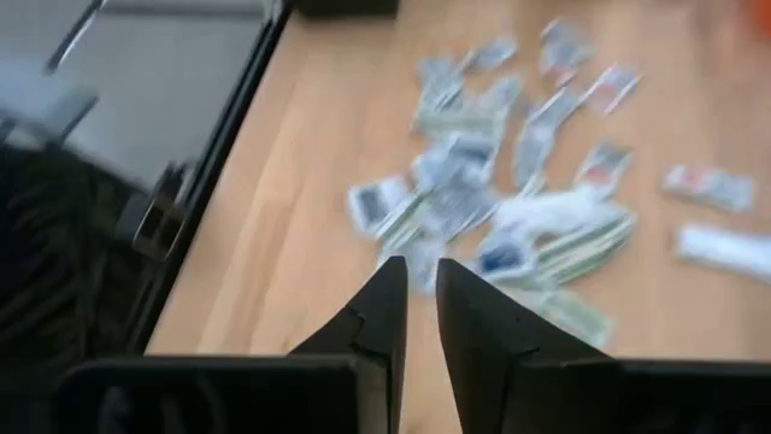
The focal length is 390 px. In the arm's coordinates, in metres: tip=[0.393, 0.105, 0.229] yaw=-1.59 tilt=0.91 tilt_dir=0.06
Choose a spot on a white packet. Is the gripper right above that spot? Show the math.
White packet: pixel (721, 188)
Spot straight below the gripper: (432, 390)
Offset right in the picture ≈ 0.258 m
Offset up in the picture ≈ 0.154 m
Picture right, in the arm's axes = (cos(yaw), sin(yaw)) = (cos(-1.59), sin(-1.59)) = (-0.019, -1.000)
Picture up, in the arm's axes = (-sin(yaw), cos(yaw)) = (1.000, -0.019)
Move = offset right · picture right + offset up · picture up = 0.258 · (-0.019, -1.000) + 0.154 · (1.000, -0.019) = (0.149, -0.261) m
Target = tip + move = (0.393, 0.105) + (0.149, -0.261) = (0.542, -0.156) m
Distance to move = √(0.149² + (-0.261)²) = 0.301 m
Lined up (within 0.02 m)? 0.301 ≥ 0.02, so no
